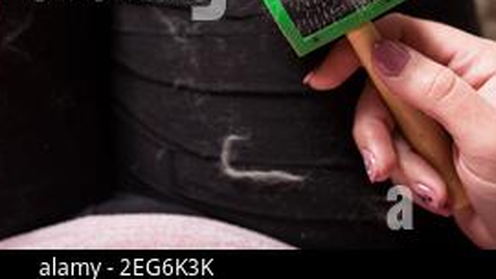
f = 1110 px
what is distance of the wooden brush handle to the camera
Roughly 53.1 cm.
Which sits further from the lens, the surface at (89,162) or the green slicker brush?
The surface at (89,162).
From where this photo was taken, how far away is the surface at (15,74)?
Roughly 59.3 cm.
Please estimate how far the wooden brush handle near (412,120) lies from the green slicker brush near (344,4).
Roughly 6.8 cm.
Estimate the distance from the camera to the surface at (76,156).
Roughly 61.1 cm.
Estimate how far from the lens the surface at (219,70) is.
Roughly 58.0 cm.
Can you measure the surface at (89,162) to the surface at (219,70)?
Roughly 9.6 cm.
